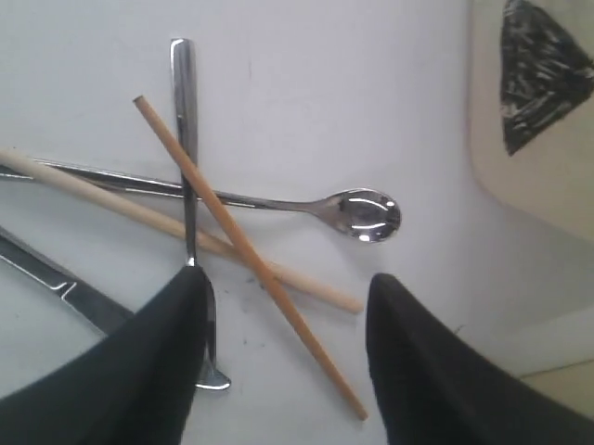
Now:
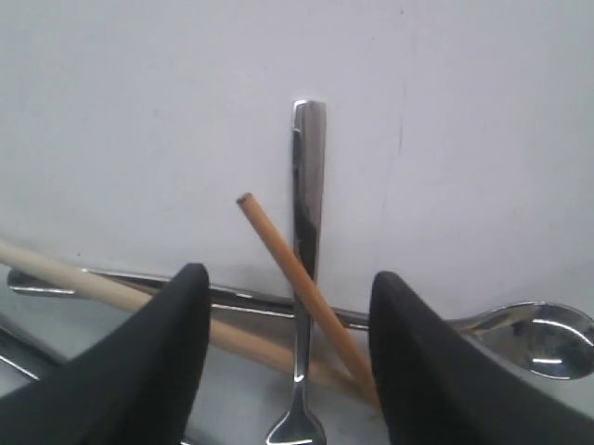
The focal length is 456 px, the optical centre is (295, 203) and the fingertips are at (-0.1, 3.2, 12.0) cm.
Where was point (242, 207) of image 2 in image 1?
[137, 104]
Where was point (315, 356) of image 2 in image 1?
[201, 227]
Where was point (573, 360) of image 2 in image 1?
[377, 225]
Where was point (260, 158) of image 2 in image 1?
[149, 80]
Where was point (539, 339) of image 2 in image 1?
[355, 213]
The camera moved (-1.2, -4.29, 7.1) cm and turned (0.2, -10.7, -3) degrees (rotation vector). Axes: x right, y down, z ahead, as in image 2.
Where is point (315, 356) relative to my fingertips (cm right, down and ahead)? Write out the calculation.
Same point in image 1: (201, 227)
Lens distortion: small
Without the rotation = (201, 227) rotated by (-0.2, 10.7, 3) degrees = (286, 225)
Disparity in y = 225 − 356 = -131 px
Pixels from centre = 225 − 203 = 22 px
Depth = (focal length × move down − pixels from centre × move ahead) / disparity = (456 × (-4.29) − 22 × 7.1) / (-131) = (-1956.24 − 156.2) / (-131) = -2112.44 / (-131) = 16.1 cm
Right of the camera = (x − centre x) × depth / focal length = (315 − 295) × 16.1 / 456 = 0.7 cm
Down from the camera = (y − centre y) × depth / focal length = (356 − 203) × 16.1 / 456 = 5.4 cm
Offset = (right, down, depth) − fingertips = (0.7, 5.4, 16.1) − (-0.1, 3.2, 12.0) = (0.8, 2.2, 4.1) cm
Would the fingertips close on that exact spot? no
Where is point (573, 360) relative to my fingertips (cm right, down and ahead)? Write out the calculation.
Same point in image 1: (377, 225)
Lens distortion: small
Without the rotation = (377, 225) rotated by (-0.2, 10.7, 3) degrees = (468, 235)
Disparity in y = 235 − 360 = -125 px
Pixels from centre = 235 − 203 = 32 px
Depth = (focal length × move down − pixels from centre × move ahead) / disparity = (456 × (-4.29) − 32 × 7.1) / (-125) = (-1956.24 − 227.2) / (-125) = -2183.44 / (-125) = 17.5 cm
Right of the camera ≈ 10.5 cm
Down from the camera ≈ 5.9 cm
Offset = (right, down, depth) − fingertips = (10.5, 5.9, 17.5) − (-0.1, 3.2, 12.0) = (10.6, 2.7, 5.5) cm
Would the fingertips close on that exact spot? no
